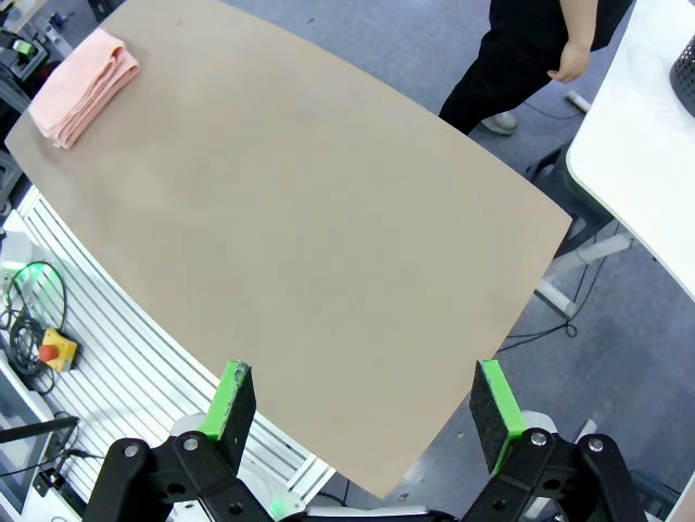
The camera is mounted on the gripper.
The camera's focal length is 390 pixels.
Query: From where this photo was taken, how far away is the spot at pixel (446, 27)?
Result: Roughly 172.9cm.
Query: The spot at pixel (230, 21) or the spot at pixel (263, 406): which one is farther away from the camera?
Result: The spot at pixel (230, 21), I'd say.
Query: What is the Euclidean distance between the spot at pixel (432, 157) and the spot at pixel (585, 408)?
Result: My estimate is 146.1cm.
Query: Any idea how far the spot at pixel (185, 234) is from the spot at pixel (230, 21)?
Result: It comes to 49.7cm.
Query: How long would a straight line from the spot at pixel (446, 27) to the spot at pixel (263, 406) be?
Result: 195.8cm
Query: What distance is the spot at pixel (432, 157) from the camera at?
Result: The camera is 66.7cm from the spot at pixel (432, 157).
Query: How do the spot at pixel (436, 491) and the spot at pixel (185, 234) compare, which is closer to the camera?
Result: The spot at pixel (185, 234) sits closer.
